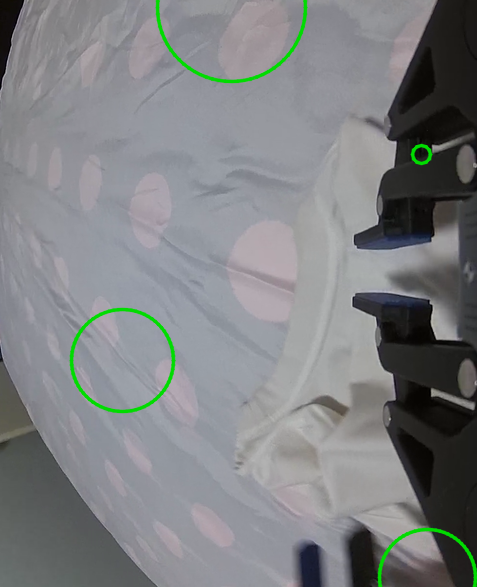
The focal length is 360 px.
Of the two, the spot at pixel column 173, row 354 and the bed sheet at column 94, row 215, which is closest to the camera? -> The spot at pixel column 173, row 354 is the nearer one.
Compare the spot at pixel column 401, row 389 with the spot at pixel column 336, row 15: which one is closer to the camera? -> Looks like the spot at pixel column 401, row 389.
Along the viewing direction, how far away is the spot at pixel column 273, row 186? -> The camera is 24.3 centimeters from the spot at pixel column 273, row 186.
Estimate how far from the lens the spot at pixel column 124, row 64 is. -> The depth is 34.8 centimeters.
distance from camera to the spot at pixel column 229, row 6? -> Maybe 23.8 centimeters.
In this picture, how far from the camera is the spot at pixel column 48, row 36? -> About 53.3 centimeters from the camera.
